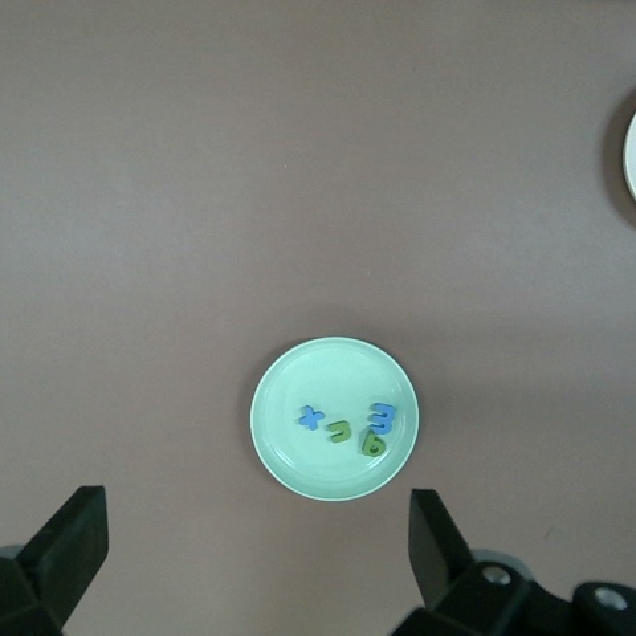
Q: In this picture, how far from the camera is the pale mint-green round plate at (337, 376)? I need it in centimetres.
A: Depth: 63cm.
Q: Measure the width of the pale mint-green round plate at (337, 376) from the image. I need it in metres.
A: Around 0.20m across.
